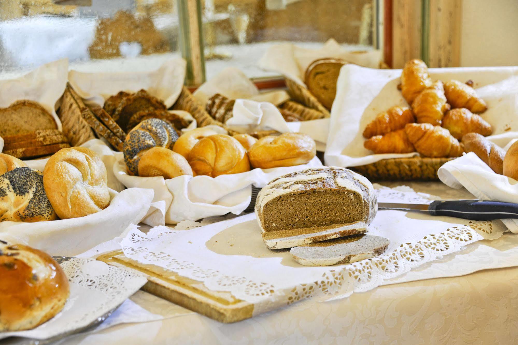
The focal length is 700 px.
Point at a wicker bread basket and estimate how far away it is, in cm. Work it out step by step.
Position in the image: (402, 168)
Opposite edges: (350, 168), (453, 158)
Size in the image = √((453 - 350)² + (168 - 158)²) = 103 px
Actual size ≈ 17.0 cm
Depth = focal length × actual size / size in the image = 700 × 17.0 / 103 = 115.5 cm
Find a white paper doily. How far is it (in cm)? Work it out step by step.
Position in the image: (294, 277)
Opposite edges: (128, 257), (504, 231)
Size in the image = √((504 - 128)² + (257 - 231)²) = 377 px
Actual size ≈ 45.4 cm
Depth = focal length × actual size / size in the image = 700 × 45.4 / 377 = 84.3 cm
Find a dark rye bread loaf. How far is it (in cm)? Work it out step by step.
Position in the image: (315, 200)
Opposite edges: (255, 206), (373, 193)
Size in the image = √((373 - 255)² + (206 - 193)²) = 119 px
Actual size ≈ 15.1 cm
Depth = focal length × actual size / size in the image = 700 × 15.1 / 119 = 88.8 cm
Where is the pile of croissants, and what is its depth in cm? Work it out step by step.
Position in the image: (428, 117)
Opposite edges: (363, 134), (484, 102)
Size in the image = √((484 - 363)² + (134 - 102)²) = 125 px
Actual size ≈ 21.6 cm
Depth = focal length × actual size / size in the image = 700 × 21.6 / 125 = 121.0 cm
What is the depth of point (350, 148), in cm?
122.7
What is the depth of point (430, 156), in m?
1.147
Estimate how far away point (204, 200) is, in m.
1.021
